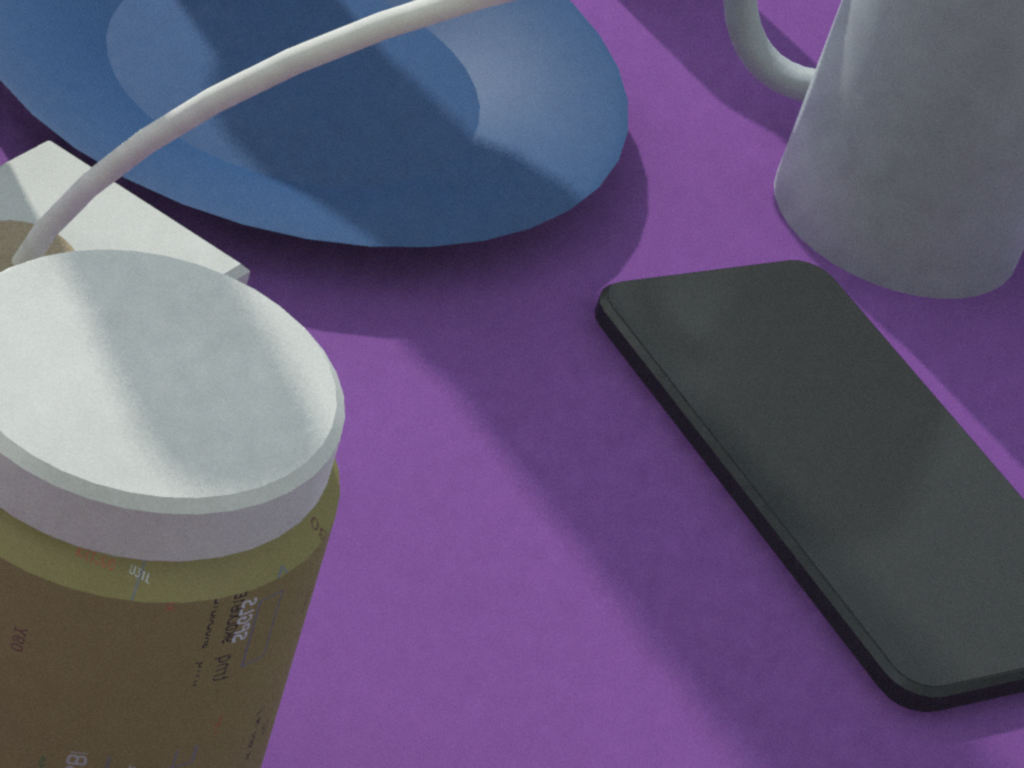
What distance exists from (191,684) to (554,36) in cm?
39.0

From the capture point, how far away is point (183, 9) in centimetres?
88.1

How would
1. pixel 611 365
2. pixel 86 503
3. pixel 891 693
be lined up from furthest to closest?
pixel 611 365 > pixel 891 693 > pixel 86 503

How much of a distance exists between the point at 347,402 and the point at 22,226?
9.3 cm

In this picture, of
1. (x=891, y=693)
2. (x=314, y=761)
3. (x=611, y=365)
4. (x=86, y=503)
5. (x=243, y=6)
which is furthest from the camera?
(x=243, y=6)

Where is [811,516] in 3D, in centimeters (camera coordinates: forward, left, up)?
(76.7, -7.4, -3.3)

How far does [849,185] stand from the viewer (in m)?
0.859

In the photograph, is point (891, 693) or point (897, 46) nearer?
point (891, 693)

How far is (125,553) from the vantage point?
0.532 metres

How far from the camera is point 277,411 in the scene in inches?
21.79

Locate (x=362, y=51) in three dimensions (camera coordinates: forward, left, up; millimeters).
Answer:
(888, 43, 96)

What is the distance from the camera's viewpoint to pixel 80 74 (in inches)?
32.73

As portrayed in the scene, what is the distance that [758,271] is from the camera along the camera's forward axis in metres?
0.845

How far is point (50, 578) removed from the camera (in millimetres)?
534

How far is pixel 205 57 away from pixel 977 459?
0.795ft

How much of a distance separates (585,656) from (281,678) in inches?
5.89

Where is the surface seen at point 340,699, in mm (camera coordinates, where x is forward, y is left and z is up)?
(686, 38, -70)

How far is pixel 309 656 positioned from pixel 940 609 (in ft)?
0.526

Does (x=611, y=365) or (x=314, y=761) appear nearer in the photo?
(x=314, y=761)

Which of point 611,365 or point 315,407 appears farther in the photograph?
point 611,365

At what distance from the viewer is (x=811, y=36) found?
97.0 centimetres

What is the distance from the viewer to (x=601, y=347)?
813 millimetres

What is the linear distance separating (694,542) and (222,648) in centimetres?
23.0
